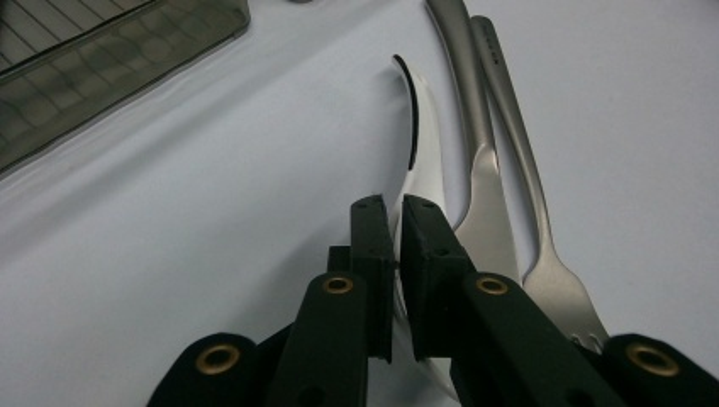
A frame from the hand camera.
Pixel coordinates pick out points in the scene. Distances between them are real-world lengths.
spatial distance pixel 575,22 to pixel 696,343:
16.1 centimetres
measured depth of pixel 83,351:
10.5 centimetres
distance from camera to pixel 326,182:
13.7 centimetres
